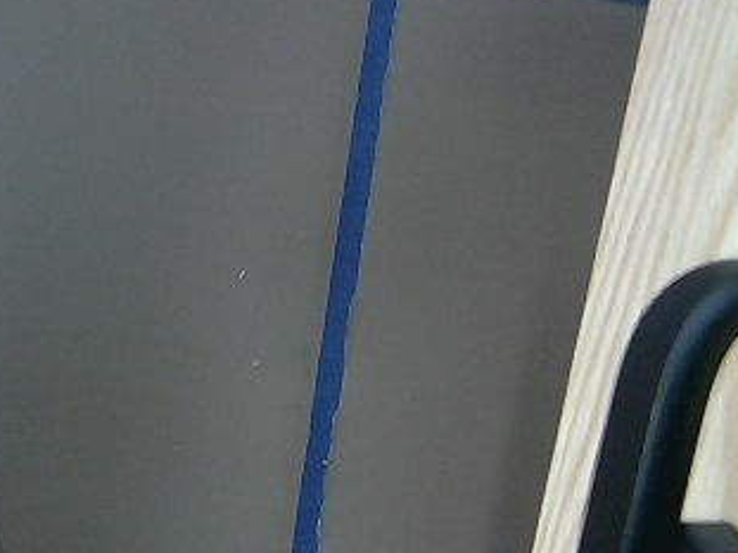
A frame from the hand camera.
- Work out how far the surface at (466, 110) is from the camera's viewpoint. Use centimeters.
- The surface at (466, 110) sits about 40.3 cm away.
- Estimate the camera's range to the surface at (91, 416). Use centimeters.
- The camera is 37.7 cm from the surface at (91, 416).
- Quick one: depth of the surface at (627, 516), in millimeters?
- Roughly 143 mm.
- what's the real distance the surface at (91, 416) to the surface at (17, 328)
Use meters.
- About 0.040 m apart.
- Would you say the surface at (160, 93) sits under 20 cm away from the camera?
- no
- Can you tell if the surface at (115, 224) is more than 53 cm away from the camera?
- no
